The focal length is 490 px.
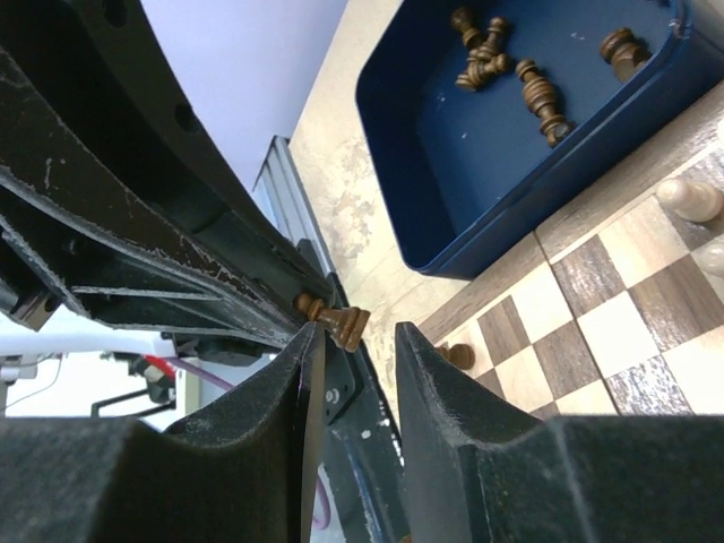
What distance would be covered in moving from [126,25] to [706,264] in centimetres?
19.4

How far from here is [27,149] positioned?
11.1 centimetres

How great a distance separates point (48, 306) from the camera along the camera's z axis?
16.9 centimetres

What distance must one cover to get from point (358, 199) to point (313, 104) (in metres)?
0.180

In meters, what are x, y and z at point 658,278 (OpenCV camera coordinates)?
(0.125, 0.003, 0.204)

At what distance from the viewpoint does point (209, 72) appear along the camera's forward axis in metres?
0.585

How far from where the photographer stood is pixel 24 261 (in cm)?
15.3

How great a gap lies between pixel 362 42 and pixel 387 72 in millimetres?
150

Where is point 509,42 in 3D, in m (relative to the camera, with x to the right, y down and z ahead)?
(0.097, -0.151, 0.323)

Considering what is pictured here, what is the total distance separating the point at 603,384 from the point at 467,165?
18.0 cm

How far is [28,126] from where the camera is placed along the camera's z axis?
0.110 metres

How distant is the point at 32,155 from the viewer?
0.112 meters

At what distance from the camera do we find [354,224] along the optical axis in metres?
0.477

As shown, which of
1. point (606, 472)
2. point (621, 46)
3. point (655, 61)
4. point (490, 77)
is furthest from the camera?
point (490, 77)

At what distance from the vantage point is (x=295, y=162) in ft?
2.019

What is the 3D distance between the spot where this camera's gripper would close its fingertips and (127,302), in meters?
0.082

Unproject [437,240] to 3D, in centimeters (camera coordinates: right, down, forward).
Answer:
(5.1, -2.1, 33.1)

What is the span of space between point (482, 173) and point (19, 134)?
10.85 inches

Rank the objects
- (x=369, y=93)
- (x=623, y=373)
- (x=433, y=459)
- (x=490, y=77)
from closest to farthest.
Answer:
(x=433, y=459)
(x=623, y=373)
(x=490, y=77)
(x=369, y=93)

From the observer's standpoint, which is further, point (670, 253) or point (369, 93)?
point (369, 93)

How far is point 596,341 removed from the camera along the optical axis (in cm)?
22.5

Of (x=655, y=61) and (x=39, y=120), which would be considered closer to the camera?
(x=39, y=120)

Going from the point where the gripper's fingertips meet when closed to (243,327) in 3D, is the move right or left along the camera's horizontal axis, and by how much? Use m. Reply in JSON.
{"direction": "left", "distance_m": 0.040}

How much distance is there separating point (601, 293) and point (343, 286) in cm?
28.7

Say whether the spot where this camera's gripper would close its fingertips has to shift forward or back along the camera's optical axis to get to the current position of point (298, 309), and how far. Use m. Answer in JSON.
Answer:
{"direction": "forward", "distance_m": 0.022}

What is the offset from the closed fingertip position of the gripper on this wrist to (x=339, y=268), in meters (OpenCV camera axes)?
(-0.021, -0.020, 0.343)

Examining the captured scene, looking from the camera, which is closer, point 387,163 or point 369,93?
point 387,163
